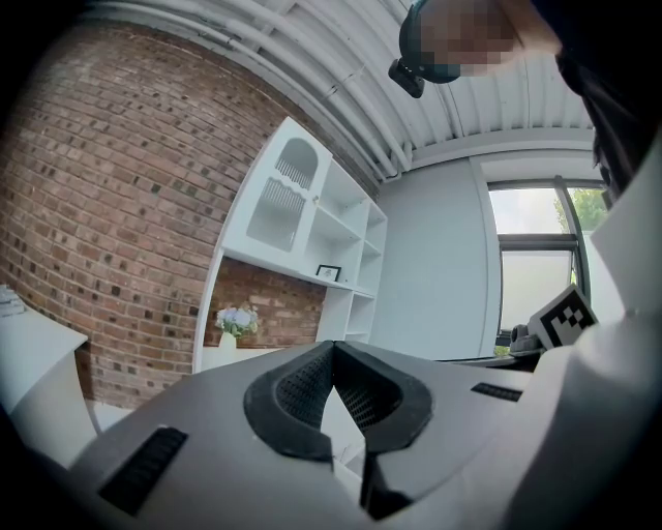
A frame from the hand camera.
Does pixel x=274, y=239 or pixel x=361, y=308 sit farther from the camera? Pixel x=361, y=308
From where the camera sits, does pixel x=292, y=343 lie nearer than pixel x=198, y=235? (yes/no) No
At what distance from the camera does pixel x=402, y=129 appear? ~48.2 inches
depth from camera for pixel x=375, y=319 ~51.4 inches
